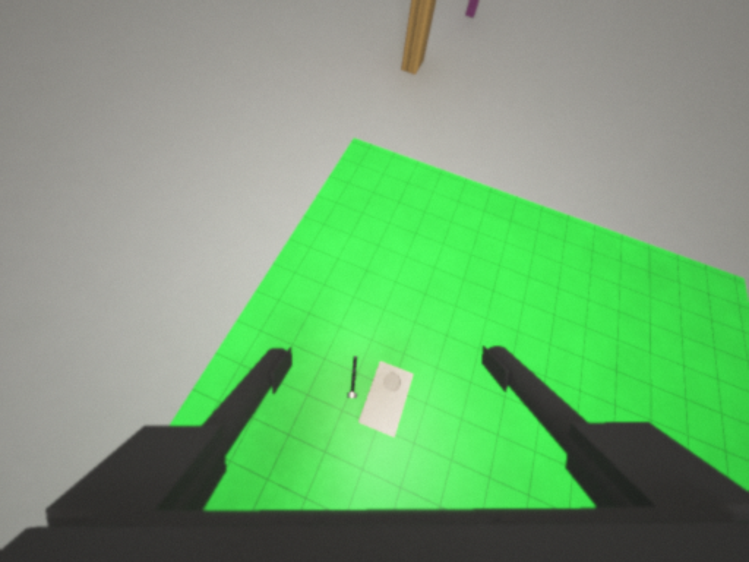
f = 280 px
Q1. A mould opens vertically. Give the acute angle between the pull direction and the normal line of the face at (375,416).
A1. 0°.

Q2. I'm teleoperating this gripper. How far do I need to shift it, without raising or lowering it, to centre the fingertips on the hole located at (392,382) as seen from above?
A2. 0.03 m.

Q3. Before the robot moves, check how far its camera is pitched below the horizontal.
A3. 66°.

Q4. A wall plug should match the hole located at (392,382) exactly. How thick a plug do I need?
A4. 0.02 m.

